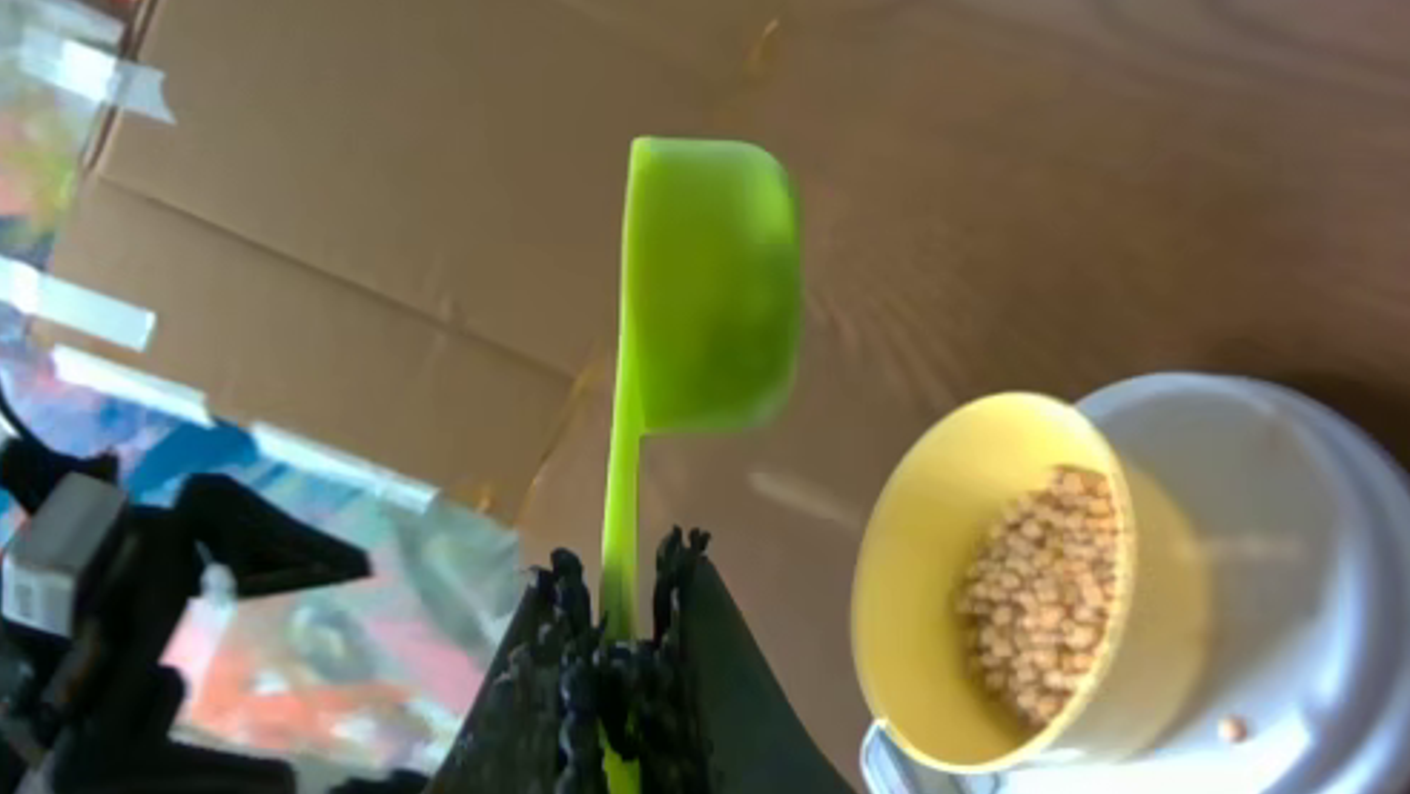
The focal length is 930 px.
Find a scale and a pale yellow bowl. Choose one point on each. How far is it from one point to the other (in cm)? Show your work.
Scale: pixel (1334, 669), depth ≈ 23.1 cm
Pale yellow bowl: pixel (984, 460), depth ≈ 33.6 cm
Difference across the image ≈ 5.6 cm
Depth difference = 33.6 - 23.1 = 10.5 cm
Straight-line distance = sqrt(difference across the image^2 + depth difference^2) = sqrt(5.6^2 + 10.5^2) = 11.9 cm
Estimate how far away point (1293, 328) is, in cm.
31.8
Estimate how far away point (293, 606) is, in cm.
115.8
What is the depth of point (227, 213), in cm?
101.3
